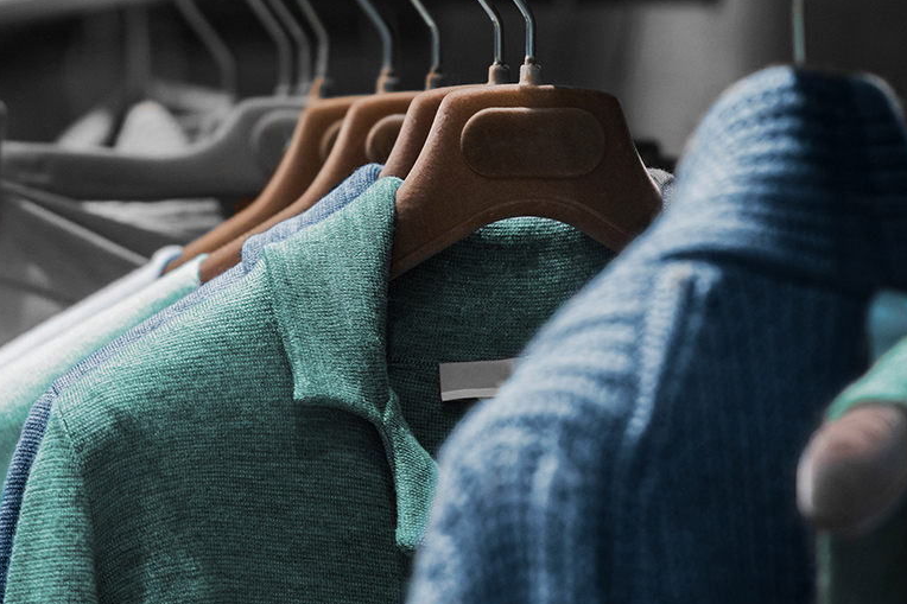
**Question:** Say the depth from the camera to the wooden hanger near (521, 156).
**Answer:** 83.9 cm

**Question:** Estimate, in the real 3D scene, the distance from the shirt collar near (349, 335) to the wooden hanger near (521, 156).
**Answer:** 8.8 cm

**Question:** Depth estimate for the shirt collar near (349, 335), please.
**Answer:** 83.2 cm

